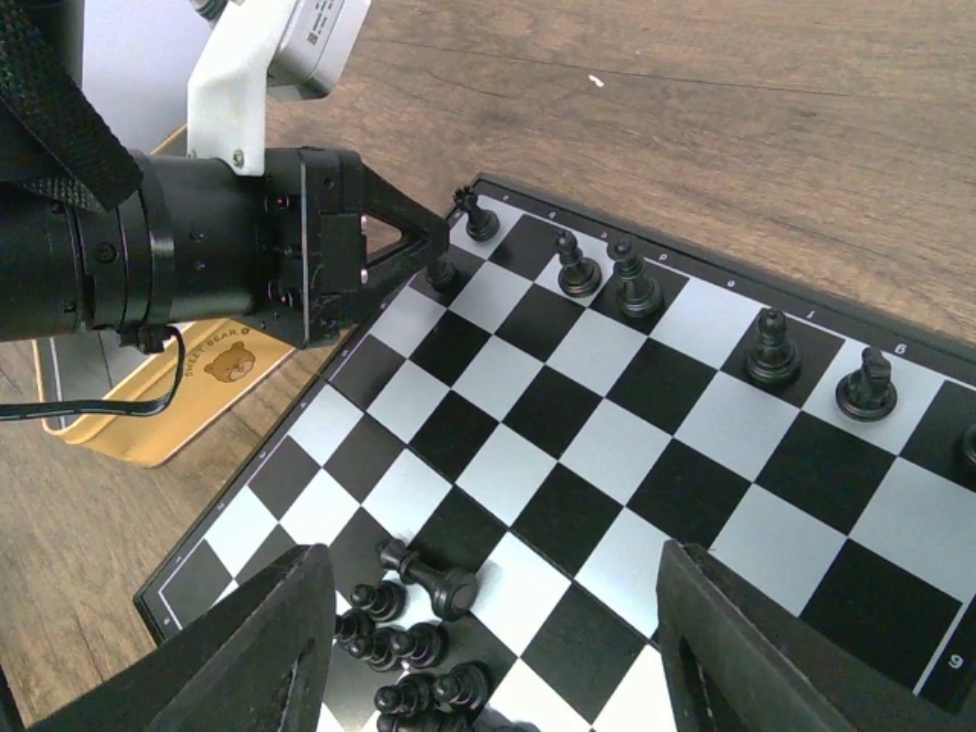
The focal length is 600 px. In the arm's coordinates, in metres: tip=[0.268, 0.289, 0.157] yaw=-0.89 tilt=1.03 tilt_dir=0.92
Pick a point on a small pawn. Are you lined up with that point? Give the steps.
Small pawn: at (385, 601)
Going straight down, the gripper lands at: (635, 655)
Offset right in the image: about -0.091 m
Offset up in the image: about 0.021 m
Image right, in the arm's axes = (cos(yaw), sin(yaw)) = (cos(-0.89), sin(-0.89)) = (0.629, -0.777)
Image up, in the arm's axes = (-sin(yaw), cos(yaw)) = (0.777, 0.629)
Move = offset right * image right + offset up * image up = -0.091 * (0.629, -0.777) + 0.021 * (0.777, 0.629) = (-0.041, 0.084) m
New position = tip + move = (0.268, 0.289) + (-0.041, 0.084) = (0.227, 0.373) m
Length of the move = sqrt((-0.041)^2 + 0.084^2) = 0.093 m
Lined up (within 0.02 m)? 0.093 >= 0.02, so no
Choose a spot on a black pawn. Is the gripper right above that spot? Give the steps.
Black pawn: at (452, 587)
Going straight down, the gripper lands at: (635, 655)
Offset right in the image: about -0.058 m
Offset up in the image: about 0.022 m
Image right, in the arm's axes = (cos(yaw), sin(yaw)) = (cos(-0.89), sin(-0.89)) = (0.629, -0.777)
Image up, in the arm's axes = (-sin(yaw), cos(yaw)) = (0.777, 0.629)
Move = offset right * image right + offset up * image up = -0.058 * (0.629, -0.777) + 0.022 * (0.777, 0.629) = (-0.019, 0.059) m
New position = tip + move = (0.268, 0.289) + (-0.019, 0.059) = (0.249, 0.348) m
Length of the move = sqrt((-0.019)^2 + 0.059^2) = 0.062 m
Lined up (within 0.02 m)? 0.062 >= 0.02, so no
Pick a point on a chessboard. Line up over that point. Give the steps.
Chessboard: at (520, 427)
Going straight down, the gripper lands at: (635, 655)
Offset right in the image: about -0.036 m
Offset up in the image: about 0.087 m
Image right, in the arm's axes = (cos(yaw), sin(yaw)) = (cos(-0.89), sin(-0.89)) = (0.629, -0.777)
Image up, in the arm's axes = (-sin(yaw), cos(yaw)) = (0.777, 0.629)
Move = offset right * image right + offset up * image up = -0.036 * (0.629, -0.777) + 0.087 * (0.777, 0.629) = (0.045, 0.083) m
New position = tip + move = (0.268, 0.289) + (0.045, 0.083) = (0.313, 0.372) m
Length of the move = sqrt(0.045^2 + 0.083^2) = 0.094 m
Lined up already (within 0.02 m)? 0.094 >= 0.02, so no
